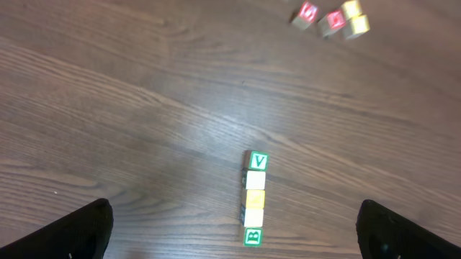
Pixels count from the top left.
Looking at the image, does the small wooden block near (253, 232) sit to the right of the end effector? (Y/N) Y
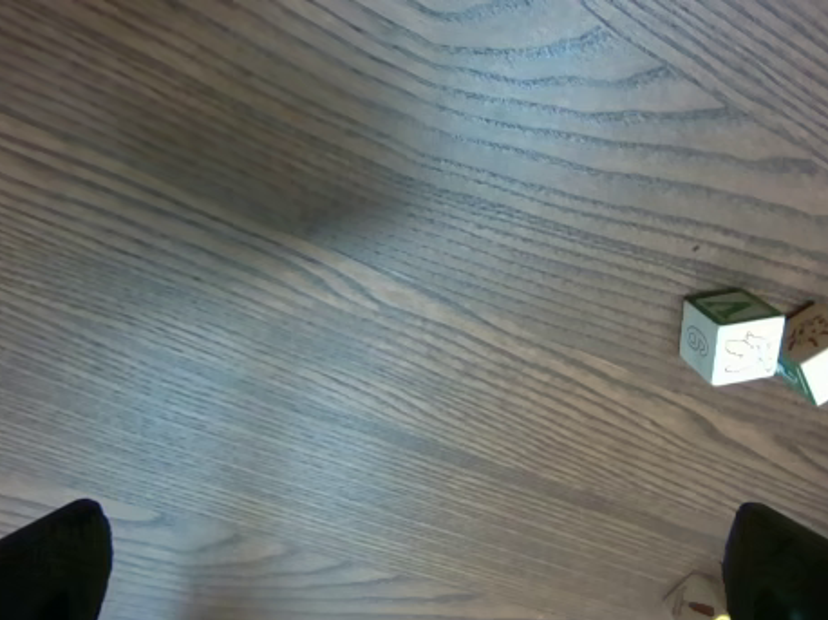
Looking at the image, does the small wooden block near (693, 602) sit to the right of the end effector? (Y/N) Y
